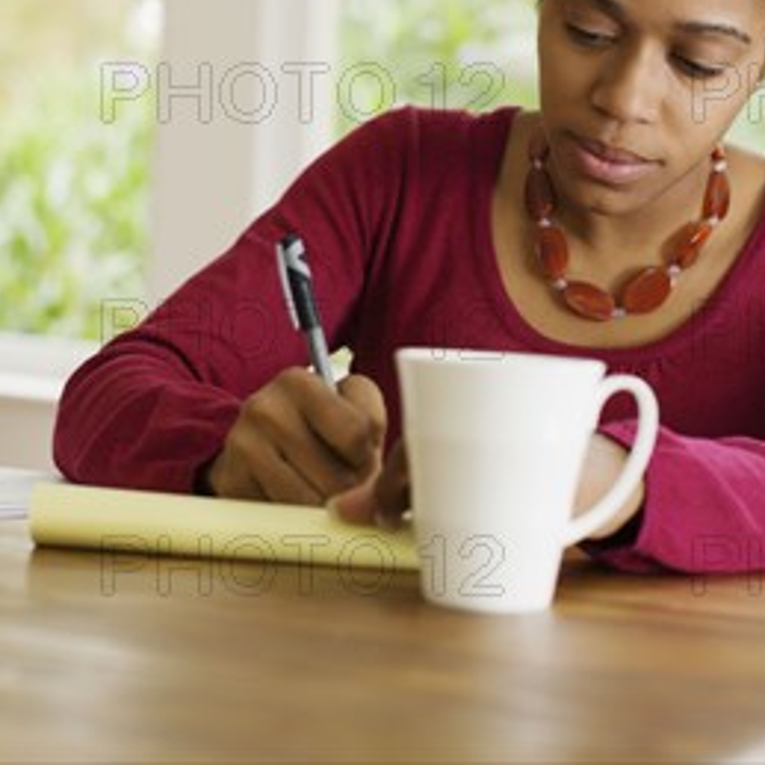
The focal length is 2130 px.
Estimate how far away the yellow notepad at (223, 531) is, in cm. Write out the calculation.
Opposite edges: (28, 511), (418, 551)
Physical size ≈ 22.8 cm
Size in the image = √((418 − 28)² + (551 − 511)²) = 392 px
Distance from the camera = focal length × physical size / size in the image = 2130 × 22.8 / 392 = 123.9 cm
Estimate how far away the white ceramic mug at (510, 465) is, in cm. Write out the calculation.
Opposite edges: (527, 354), (527, 614)
Physical size ≈ 13.1 cm
Size in the image = 614 − 354 = 260 px
Distance from the camera = focal length × physical size / size in the image = 2130 × 13.1 / 260 = 107.3 cm
